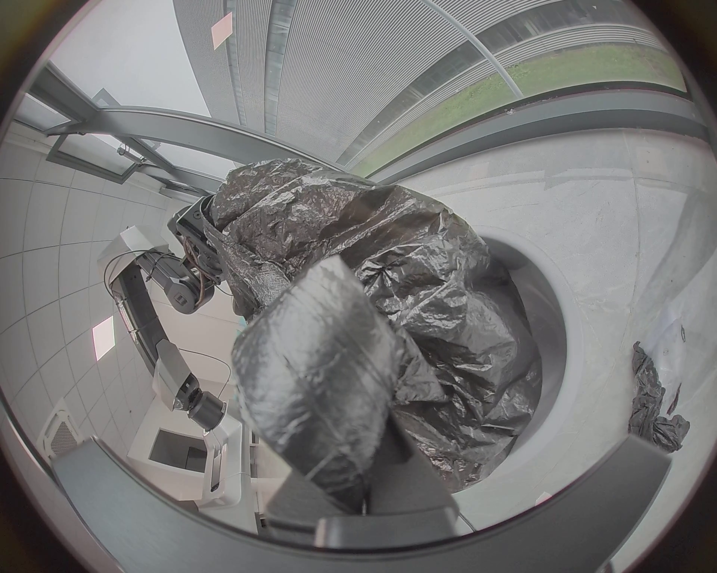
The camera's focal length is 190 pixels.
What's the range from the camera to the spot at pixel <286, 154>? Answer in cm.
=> 87.0 centimetres
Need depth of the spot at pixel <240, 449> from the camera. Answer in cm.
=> 28.0 centimetres
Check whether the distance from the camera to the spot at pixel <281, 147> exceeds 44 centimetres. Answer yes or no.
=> Yes
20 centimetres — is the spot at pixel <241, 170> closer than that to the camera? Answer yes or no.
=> Yes
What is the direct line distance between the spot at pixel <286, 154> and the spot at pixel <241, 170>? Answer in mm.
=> 1001 millimetres
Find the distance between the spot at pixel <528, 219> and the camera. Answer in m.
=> 0.290 metres
